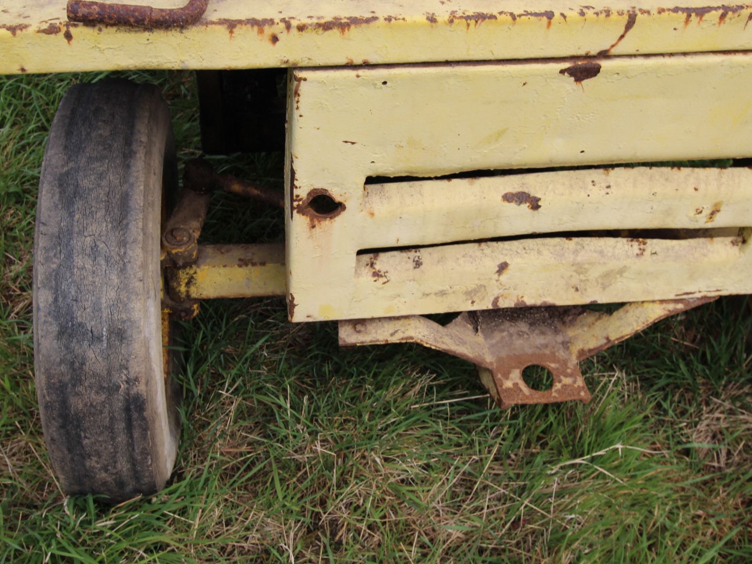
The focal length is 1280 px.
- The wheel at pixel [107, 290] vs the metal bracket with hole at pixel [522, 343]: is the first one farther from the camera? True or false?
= false
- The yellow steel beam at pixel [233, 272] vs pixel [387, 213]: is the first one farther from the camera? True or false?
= true
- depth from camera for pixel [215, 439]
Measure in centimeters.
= 197.5
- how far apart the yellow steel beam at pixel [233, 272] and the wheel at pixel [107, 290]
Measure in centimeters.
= 25.6
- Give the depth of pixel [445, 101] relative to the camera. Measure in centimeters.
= 148.9
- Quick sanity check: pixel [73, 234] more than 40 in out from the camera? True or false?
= true
